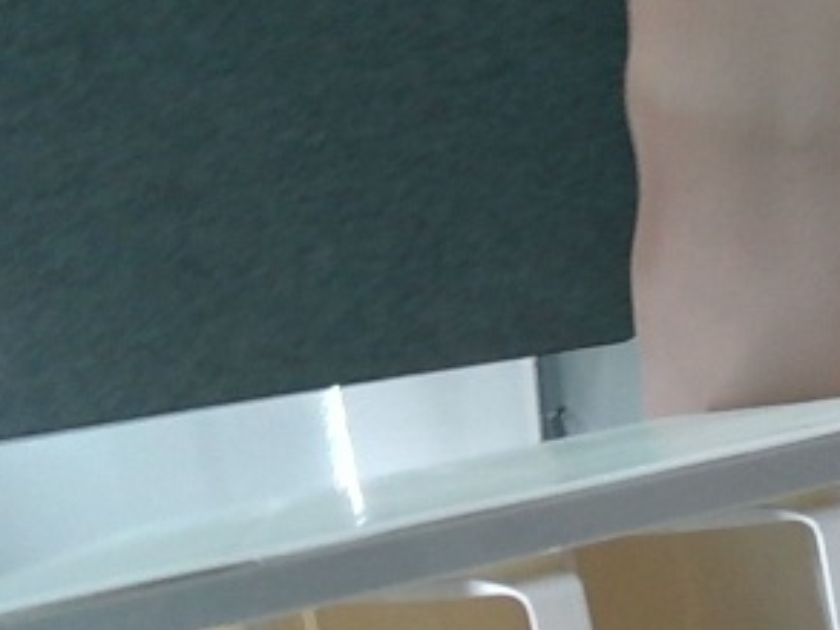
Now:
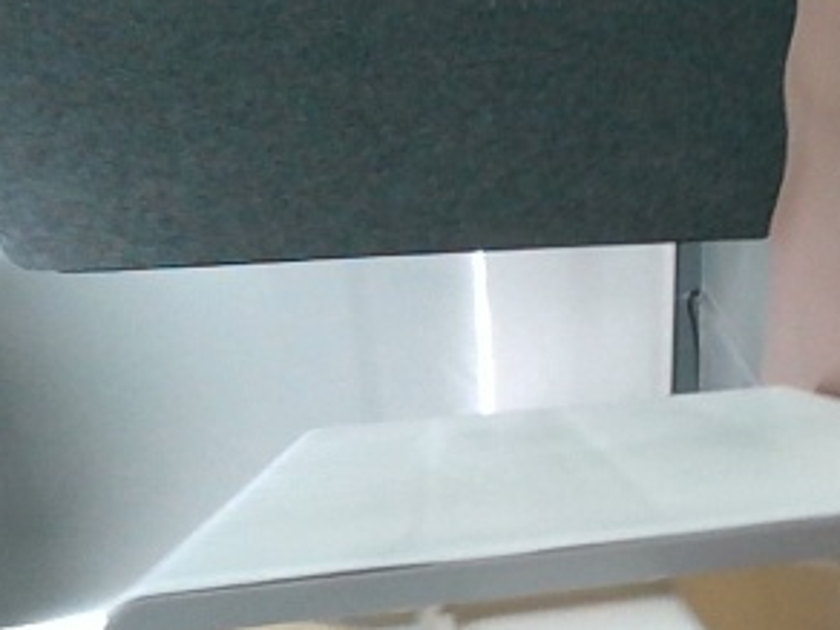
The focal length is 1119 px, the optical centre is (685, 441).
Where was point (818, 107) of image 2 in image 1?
[666, 118]
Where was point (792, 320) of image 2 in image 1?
[668, 354]
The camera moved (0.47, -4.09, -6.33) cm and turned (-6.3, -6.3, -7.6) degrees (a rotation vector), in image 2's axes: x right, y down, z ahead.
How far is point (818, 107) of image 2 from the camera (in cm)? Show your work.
Same point in image 1: (666, 118)
Lens distortion: small
With the camera's turn undone = (666, 118) rotated by (6.3, 6.3, 7.6) degrees = (844, -14)
Shift in y = -14 - 107 = -121 px
Pixels from centre = -14 - 441 = -455 px
Depth = (focal length * move down - pixels from centre * move ahead) / shift = (1119 * (-4.09) - (-455) * (-6.33)) / (-121) = (-4576.71 - 2880.15) / (-121) = -7456.86 / (-121) = 61.6 cm
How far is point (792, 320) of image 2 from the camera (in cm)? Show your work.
Same point in image 1: (668, 354)
Lens distortion: small
With the camera's turn undone = (668, 354) rotated by (6.3, 6.3, 7.6) degrees = (812, 235)
Shift in y = 235 - 320 = -85 px
Pixels from centre = 235 - 441 = -206 px
Depth = (focal length * move down - pixels from centre * move ahead) / shift = (1119 * (-4.09) - (-206) * (-6.33)) / (-85) = (-4576.71 - 1303.98) / (-85) = -5880.69 / (-85) = 69.2 cm
